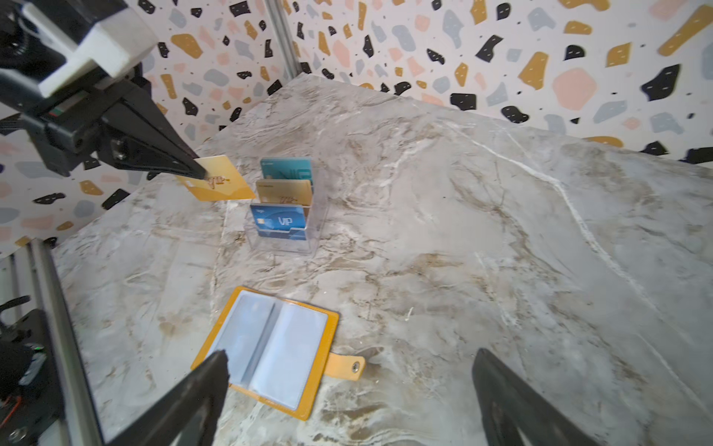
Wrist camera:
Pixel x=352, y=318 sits 30.6 cm from the camera.
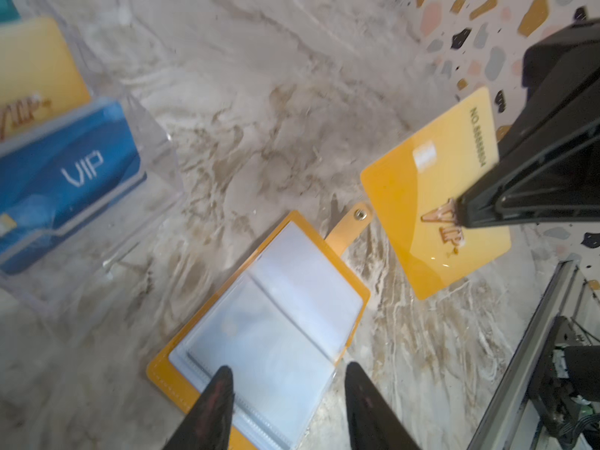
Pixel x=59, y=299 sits 13.1 cm from the camera.
